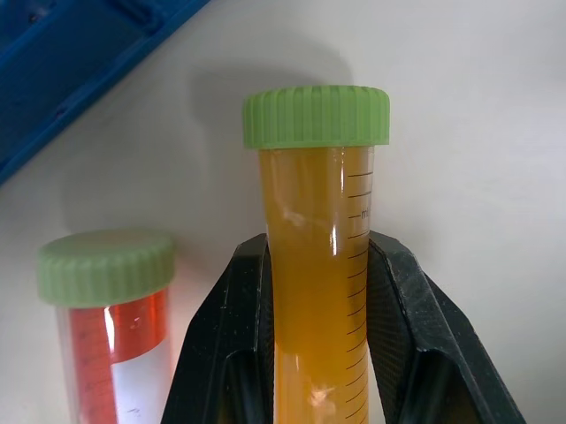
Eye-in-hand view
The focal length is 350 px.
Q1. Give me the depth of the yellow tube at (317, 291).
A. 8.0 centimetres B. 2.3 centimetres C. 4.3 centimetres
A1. A

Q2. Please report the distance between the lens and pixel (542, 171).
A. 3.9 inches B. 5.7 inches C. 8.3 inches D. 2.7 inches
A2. A

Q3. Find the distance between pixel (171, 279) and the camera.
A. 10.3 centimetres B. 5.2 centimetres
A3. A

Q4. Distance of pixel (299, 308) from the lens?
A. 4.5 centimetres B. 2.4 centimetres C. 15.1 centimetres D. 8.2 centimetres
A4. D

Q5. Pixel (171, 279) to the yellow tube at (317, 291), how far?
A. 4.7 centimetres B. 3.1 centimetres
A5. A

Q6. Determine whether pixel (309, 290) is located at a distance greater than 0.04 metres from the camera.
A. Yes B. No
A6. A

